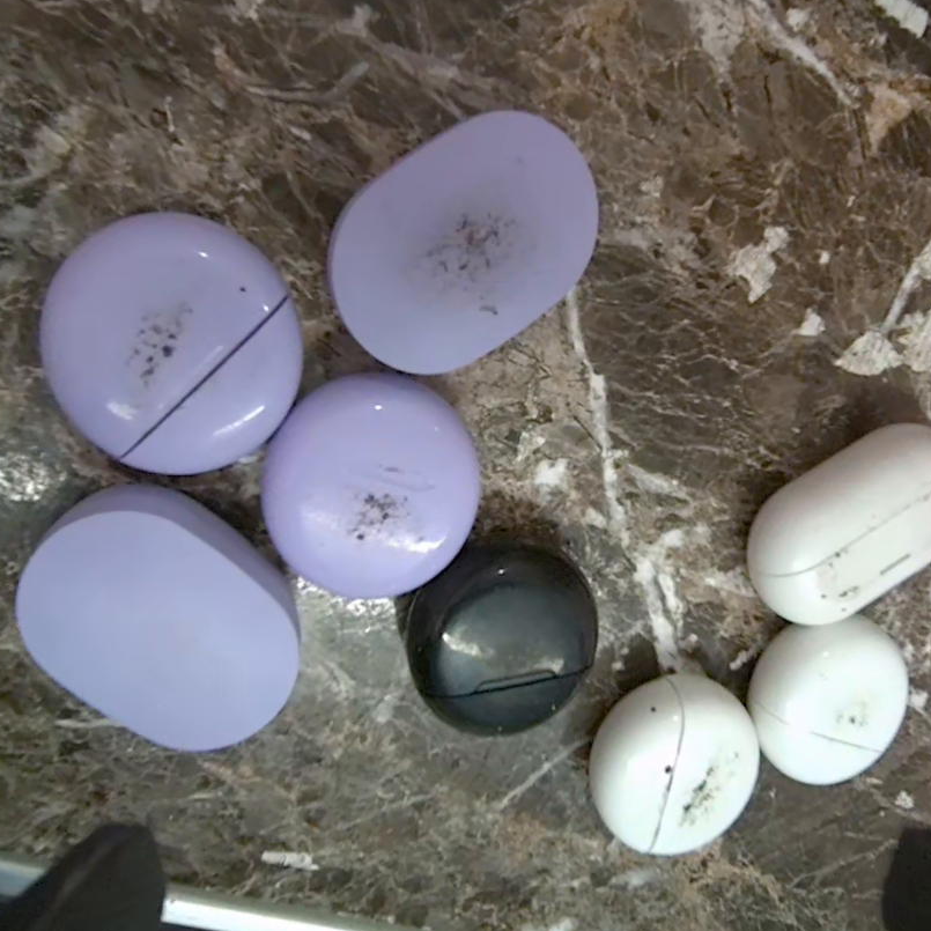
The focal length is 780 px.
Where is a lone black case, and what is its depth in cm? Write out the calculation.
Location: (500, 637)
Edges: (423, 698), (582, 575)
Span in pixels = sqrt((582 - 423)**2 + (698 - 575)**2) = 201 px
Physical span ~ 4.7 cm
Depth = focal length * physical span / span in pixels = 780 * 4.7 / 201 = 18.2 cm
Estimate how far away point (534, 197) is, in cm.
15.8
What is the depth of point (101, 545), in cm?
15.3
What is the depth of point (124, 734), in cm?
18.8
